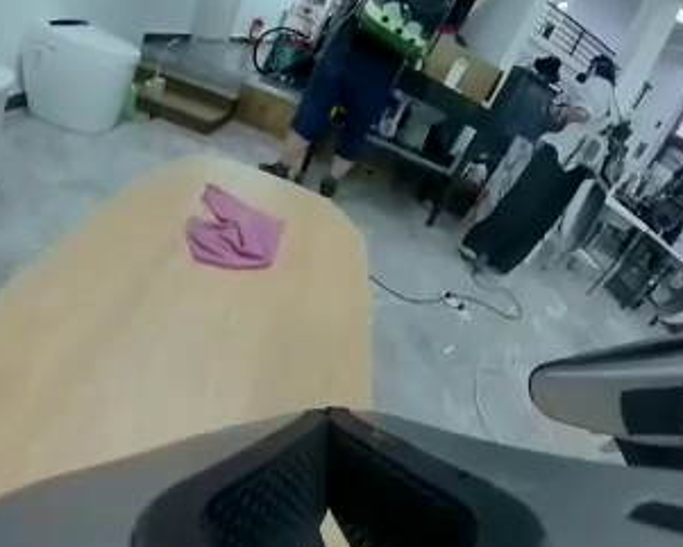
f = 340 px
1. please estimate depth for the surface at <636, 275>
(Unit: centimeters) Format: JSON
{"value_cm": 293.4}
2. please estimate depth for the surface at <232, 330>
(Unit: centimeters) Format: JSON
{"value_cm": 42.6}
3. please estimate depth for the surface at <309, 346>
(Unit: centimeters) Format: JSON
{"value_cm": 46.2}
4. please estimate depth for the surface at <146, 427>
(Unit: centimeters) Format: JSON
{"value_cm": 29.1}
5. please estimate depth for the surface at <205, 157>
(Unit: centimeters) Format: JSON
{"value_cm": 73.5}
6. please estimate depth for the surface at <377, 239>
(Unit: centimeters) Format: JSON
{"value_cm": 177.0}
